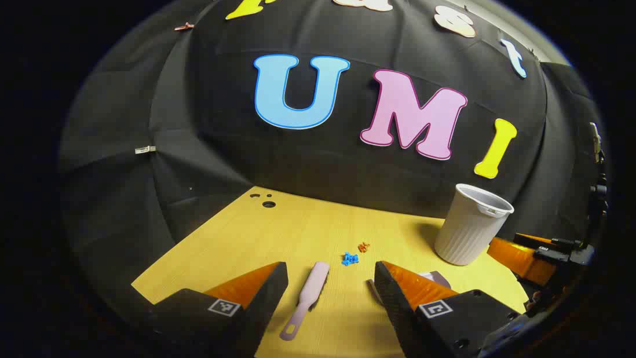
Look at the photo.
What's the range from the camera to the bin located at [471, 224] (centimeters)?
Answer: About 39.2 centimeters from the camera.
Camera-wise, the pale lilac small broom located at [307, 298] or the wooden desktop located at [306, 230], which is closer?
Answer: That's the pale lilac small broom.
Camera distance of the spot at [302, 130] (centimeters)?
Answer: About 69.5 centimeters from the camera.
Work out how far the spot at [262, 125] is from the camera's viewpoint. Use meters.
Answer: Close to 0.712 meters.
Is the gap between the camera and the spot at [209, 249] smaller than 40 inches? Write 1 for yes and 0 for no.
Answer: 1
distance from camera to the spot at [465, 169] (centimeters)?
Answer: The camera is 59.5 centimeters from the spot at [465, 169].
